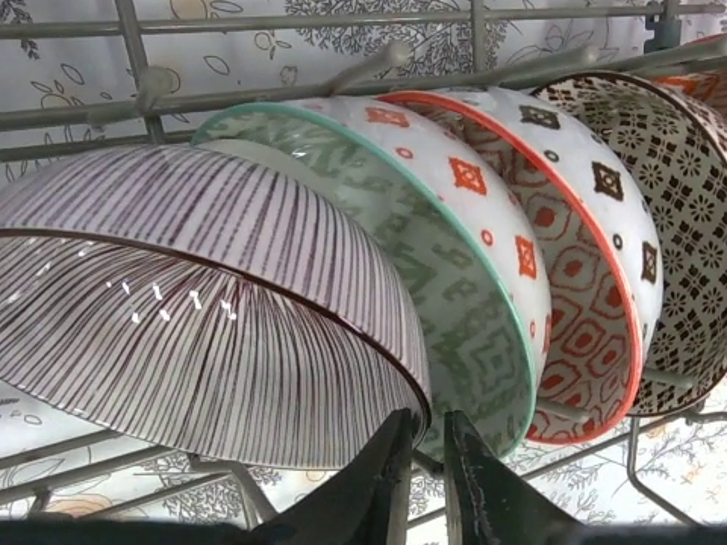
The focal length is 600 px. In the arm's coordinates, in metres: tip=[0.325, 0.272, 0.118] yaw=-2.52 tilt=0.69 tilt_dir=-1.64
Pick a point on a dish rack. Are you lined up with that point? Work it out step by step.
Dish rack: at (662, 17)
Spot straight below the gripper: (376, 376)
Offset right in the picture ≈ 0.144 m
Offset up in the picture ≈ 0.111 m
Picture right, in the arm's axes = (cos(yaw), sin(yaw)) = (cos(-2.52), sin(-2.52)) = (-0.813, -0.582)
Picture up, in the arm's axes = (-sin(yaw), cos(yaw)) = (0.582, -0.813)
Move = offset right × picture right + offset up × picture up = 0.144 × (-0.813, -0.582) + 0.111 × (0.582, -0.813) = (-0.052, -0.174) m
Goal = tip + move = (0.325, 0.272) + (-0.052, -0.174) = (0.273, 0.098) m
Length of the move = √((-0.052)² + (-0.174)²) = 0.182 m
Lined up (within 0.02 m)? 0.182 ≥ 0.02, so no
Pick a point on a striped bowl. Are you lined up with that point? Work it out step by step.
Striped bowl: at (174, 295)
Spot straight below the gripper: (376, 376)
Offset right in the picture ≈ -0.050 m
Offset up in the picture ≈ 0.023 m
Picture right, in the arm's axes = (cos(yaw), sin(yaw)) = (cos(-2.52), sin(-2.52)) = (-0.813, -0.582)
Picture up, in the arm's axes = (-sin(yaw), cos(yaw)) = (0.582, -0.813)
Move = offset right × picture right + offset up × picture up = -0.050 × (-0.813, -0.582) + 0.023 × (0.582, -0.813) = (0.054, 0.010) m
Goal = tip + move = (0.325, 0.272) + (0.054, 0.010) = (0.379, 0.282) m
Length of the move = √(0.054² + 0.010²) = 0.055 m
Lined up (within 0.02 m)? 0.055 ≥ 0.02, so no
